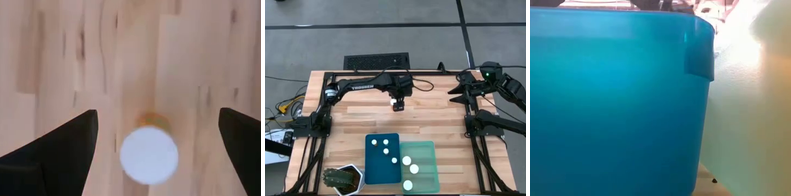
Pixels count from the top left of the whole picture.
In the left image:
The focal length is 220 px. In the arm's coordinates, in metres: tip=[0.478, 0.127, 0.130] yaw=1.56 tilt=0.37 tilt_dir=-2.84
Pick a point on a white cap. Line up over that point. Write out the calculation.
White cap: at (149, 153)
Where the gripper would land: (160, 98)
Offset right in the image ≈ -0.008 m
Offset up in the image ≈ -0.036 m
Image right, in the arm's axes = (cos(yaw), sin(yaw)) = (cos(1.56), sin(1.56)) = (0.011, 1.000)
Image up, in the arm's axes = (-sin(yaw), cos(yaw)) = (-1.000, 0.011)
Move = offset right × image right + offset up × image up = -0.008 × (0.011, 1.000) + (-0.036) × (-1.000, 0.011) = (0.036, -0.008) m
Goal = tip + move = (0.478, 0.127) + (0.036, -0.008) = (0.514, 0.119) m
Length of the move = √(0.036² + (-0.008)²) = 0.037 m
Lined up already (within 0.02 m)? 0.037 ≥ 0.02, so no
